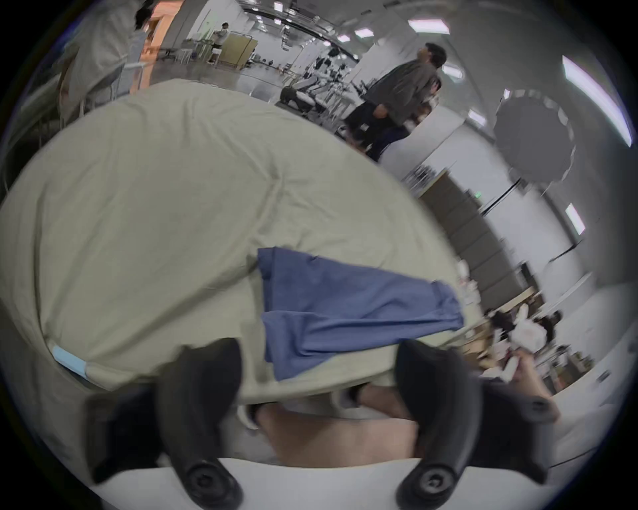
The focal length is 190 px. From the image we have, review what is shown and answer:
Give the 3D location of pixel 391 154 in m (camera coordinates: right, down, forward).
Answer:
(1.398, -1.952, 3.141)

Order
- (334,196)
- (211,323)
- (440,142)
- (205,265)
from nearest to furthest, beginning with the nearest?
(211,323)
(205,265)
(334,196)
(440,142)

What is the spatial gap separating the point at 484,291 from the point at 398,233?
0.916 metres

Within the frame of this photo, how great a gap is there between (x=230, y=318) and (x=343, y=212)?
0.360 m

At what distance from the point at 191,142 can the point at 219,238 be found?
0.266m

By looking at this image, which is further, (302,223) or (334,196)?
(334,196)

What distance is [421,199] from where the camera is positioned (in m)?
1.472

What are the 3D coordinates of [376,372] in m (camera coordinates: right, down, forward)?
(0.088, 0.181, 0.248)

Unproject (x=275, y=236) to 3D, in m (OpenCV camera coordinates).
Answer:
(-0.067, -0.030, 0.284)

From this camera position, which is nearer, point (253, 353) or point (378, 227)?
point (253, 353)

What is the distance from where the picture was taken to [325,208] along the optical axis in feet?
1.368

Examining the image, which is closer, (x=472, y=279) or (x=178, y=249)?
(x=178, y=249)

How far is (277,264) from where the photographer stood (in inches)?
9.46

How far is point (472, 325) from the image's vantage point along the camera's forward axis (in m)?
0.693

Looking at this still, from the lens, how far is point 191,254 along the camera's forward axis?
0.622 ft

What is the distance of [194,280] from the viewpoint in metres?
0.176

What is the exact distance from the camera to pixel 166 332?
0.130 m

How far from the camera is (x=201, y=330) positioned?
0.154m

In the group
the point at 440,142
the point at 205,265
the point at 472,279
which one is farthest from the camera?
the point at 440,142

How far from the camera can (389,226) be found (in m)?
0.592

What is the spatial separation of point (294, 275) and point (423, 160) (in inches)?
127.50

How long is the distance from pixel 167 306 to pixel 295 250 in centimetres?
18.3

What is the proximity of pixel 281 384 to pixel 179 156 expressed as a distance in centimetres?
39.9
